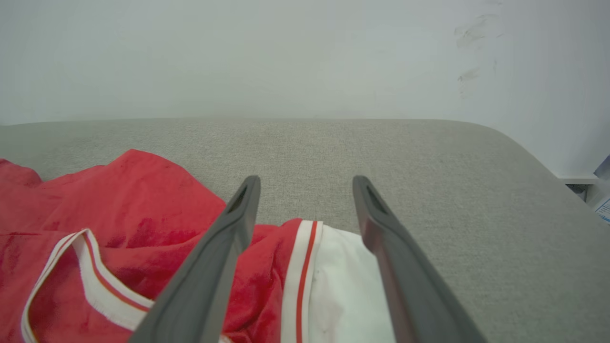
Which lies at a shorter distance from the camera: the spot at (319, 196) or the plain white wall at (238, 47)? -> the spot at (319, 196)
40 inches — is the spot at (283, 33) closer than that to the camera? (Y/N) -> Y
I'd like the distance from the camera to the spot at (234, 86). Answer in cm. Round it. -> 56 centimeters
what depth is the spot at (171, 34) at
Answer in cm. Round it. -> 50 centimeters
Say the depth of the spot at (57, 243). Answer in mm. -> 154 millimeters
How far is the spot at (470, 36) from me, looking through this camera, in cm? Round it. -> 46 centimeters
